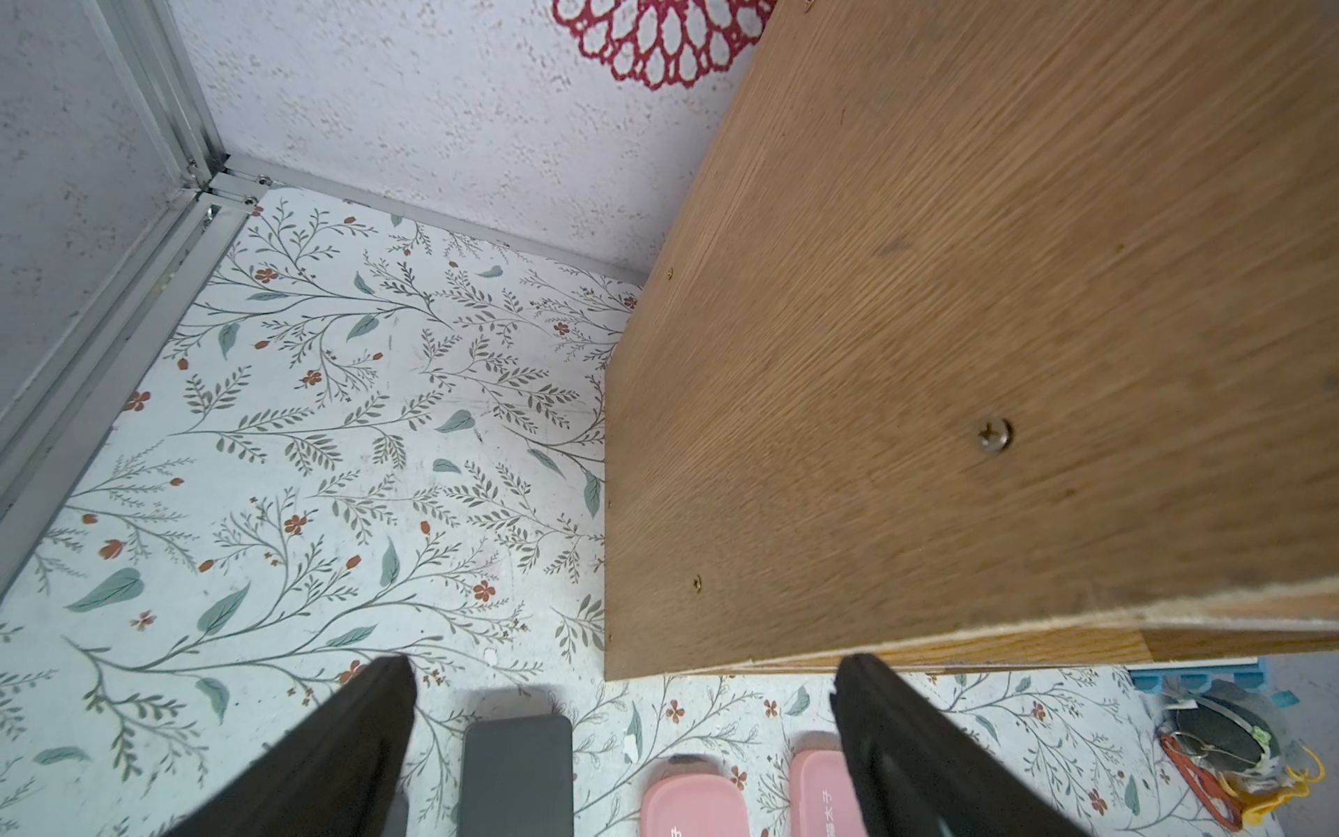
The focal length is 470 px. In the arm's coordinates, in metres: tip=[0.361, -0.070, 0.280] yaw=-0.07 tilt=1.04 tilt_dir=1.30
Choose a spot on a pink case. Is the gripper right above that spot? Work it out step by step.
Pink case: pixel (694, 803)
Going straight down, the gripper lands at: (511, 702)
Gap right in the picture ≈ 0.128 m
Gap up in the picture ≈ -0.057 m
Picture right, in the arm's axes = (cos(yaw), sin(yaw)) = (cos(-0.07), sin(-0.07)) = (0.998, -0.070)
Picture up, in the arm's axes = (-sin(yaw), cos(yaw)) = (0.070, 0.998)
Move = gap right × picture right + gap up × picture up = 0.128 × (0.998, -0.070) + (-0.057) × (0.070, 0.998) = (0.124, -0.066) m
Target = tip + move = (0.361, -0.070) + (0.124, -0.066) = (0.485, -0.136) m
Length of the move = √(0.124² + (-0.066)²) = 0.140 m
Lined up (within 0.02 m)? 0.140 ≥ 0.02, so no
